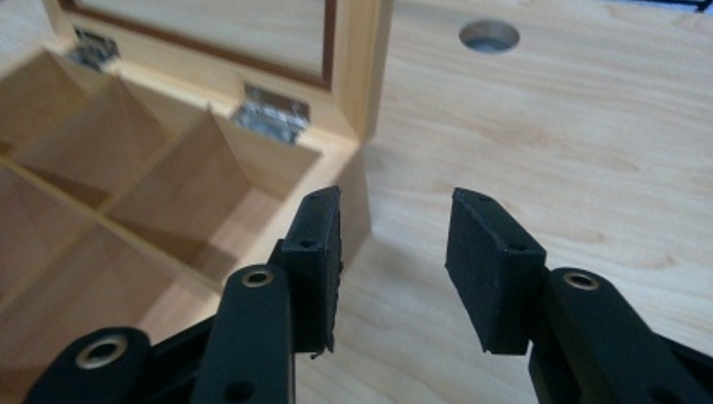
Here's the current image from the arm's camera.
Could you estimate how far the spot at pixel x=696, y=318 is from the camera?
0.175 m
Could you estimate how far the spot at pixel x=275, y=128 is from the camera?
0.172 m
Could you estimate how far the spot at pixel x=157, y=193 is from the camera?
0.178 m
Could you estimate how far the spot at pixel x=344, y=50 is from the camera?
0.145 m
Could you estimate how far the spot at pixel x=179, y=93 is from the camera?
0.191 m
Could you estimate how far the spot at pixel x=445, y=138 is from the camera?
0.254 m
